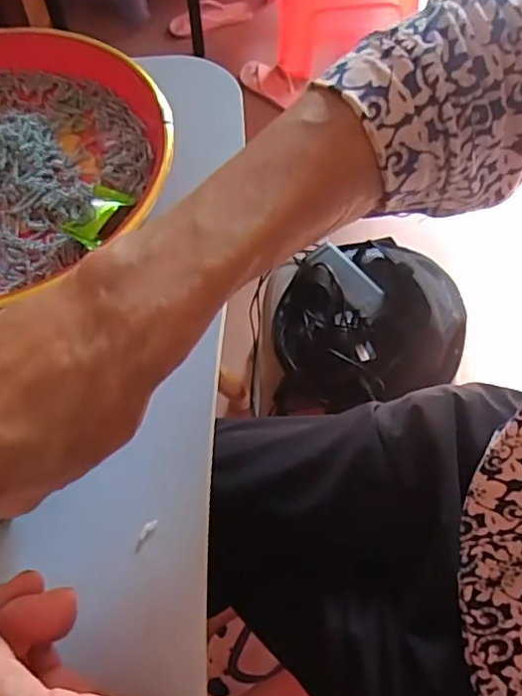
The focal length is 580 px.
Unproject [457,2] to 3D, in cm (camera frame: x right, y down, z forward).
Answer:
(8.0, -14.0, 24.3)

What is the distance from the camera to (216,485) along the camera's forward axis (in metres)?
0.42

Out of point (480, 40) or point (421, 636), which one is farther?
point (421, 636)

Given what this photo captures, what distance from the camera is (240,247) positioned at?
21.0 cm

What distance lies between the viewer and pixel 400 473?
40.6 centimetres

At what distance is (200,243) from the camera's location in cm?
21.2

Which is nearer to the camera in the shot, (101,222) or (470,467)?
(101,222)

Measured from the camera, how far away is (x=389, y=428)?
0.43m

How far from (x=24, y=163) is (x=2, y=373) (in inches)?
8.45

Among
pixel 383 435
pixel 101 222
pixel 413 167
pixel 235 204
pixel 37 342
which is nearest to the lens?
pixel 37 342

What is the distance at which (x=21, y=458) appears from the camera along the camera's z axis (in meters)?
0.19

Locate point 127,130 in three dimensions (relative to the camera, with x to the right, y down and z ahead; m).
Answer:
(-0.086, -0.140, 0.377)

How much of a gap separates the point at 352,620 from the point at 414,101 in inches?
12.60

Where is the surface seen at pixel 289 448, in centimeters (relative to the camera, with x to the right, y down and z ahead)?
(2.2, 7.8, 44.6)

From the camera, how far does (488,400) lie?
424 mm

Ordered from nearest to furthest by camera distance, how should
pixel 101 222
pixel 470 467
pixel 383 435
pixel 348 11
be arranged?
pixel 101 222
pixel 470 467
pixel 383 435
pixel 348 11

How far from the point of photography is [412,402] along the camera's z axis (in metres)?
0.43

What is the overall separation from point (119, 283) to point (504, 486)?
242 millimetres

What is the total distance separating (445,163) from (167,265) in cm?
12.6

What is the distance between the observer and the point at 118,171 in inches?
14.12

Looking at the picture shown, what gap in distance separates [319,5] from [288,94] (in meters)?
0.22

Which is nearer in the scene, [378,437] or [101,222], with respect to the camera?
[101,222]

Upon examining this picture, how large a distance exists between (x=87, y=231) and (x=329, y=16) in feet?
4.68
